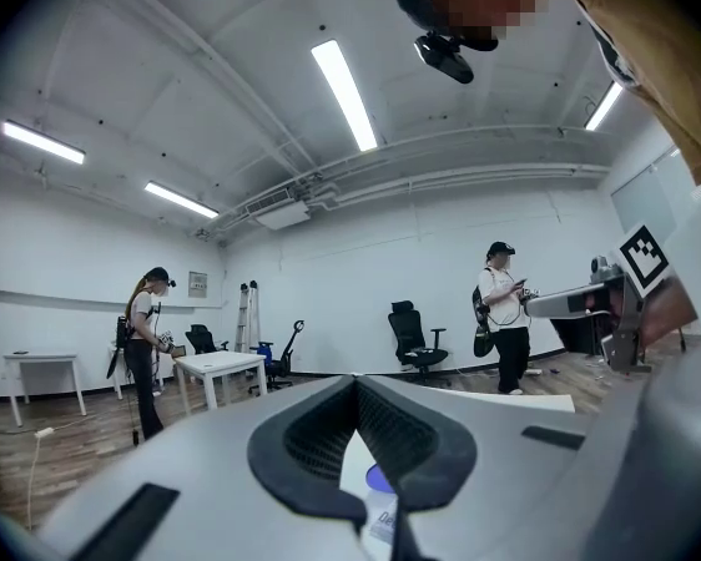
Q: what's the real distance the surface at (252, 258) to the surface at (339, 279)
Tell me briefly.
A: The real-world distance between the surface at (252, 258) and the surface at (339, 279) is approximately 223 cm.
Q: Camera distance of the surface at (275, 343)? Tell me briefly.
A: Measured from the camera, the surface at (275, 343) is 348 cm away.
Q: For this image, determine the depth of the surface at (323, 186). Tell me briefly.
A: The distance from the camera to the surface at (323, 186) is 289 cm.
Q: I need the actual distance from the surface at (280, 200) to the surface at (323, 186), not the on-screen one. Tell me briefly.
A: The distance of the surface at (280, 200) from the surface at (323, 186) is about 73 cm.
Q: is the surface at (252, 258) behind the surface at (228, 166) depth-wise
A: Yep
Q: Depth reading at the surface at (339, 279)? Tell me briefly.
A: The surface at (339, 279) lies at roughly 325 cm from the camera.
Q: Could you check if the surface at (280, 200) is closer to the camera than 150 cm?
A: Nope
